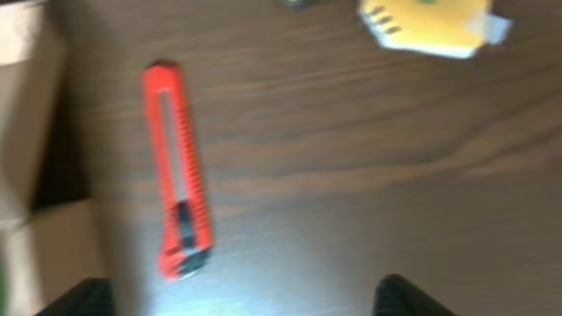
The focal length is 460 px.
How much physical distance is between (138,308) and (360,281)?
16.0cm

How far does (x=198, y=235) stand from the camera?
12.23 inches

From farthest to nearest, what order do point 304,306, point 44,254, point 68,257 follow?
1. point 304,306
2. point 68,257
3. point 44,254

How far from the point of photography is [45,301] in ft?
0.752

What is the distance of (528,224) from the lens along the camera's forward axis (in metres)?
0.334

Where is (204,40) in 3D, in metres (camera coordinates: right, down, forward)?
(-0.054, -0.083, 0.316)

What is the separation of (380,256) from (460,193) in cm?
7.1

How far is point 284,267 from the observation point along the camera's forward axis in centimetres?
32.7

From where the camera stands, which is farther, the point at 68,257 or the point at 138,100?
the point at 138,100

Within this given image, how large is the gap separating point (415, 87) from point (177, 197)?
181mm

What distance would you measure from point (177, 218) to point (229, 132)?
0.227 ft

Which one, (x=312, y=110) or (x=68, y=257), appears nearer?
(x=68, y=257)

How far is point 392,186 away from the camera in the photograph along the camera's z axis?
0.328 metres

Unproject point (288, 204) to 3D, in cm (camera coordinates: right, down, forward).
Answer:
(0.5, 3.2, 32.4)

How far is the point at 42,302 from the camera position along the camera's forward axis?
0.226m

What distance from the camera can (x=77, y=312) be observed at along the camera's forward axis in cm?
8.5

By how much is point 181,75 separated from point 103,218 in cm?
11.7

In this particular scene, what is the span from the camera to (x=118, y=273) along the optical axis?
1.056 feet

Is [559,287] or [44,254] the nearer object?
[44,254]

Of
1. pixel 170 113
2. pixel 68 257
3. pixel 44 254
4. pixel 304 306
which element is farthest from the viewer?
pixel 304 306

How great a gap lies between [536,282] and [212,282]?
0.227m

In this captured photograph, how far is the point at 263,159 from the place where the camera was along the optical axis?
0.322 m

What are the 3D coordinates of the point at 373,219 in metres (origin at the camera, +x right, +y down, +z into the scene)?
(0.064, 0.043, 0.328)
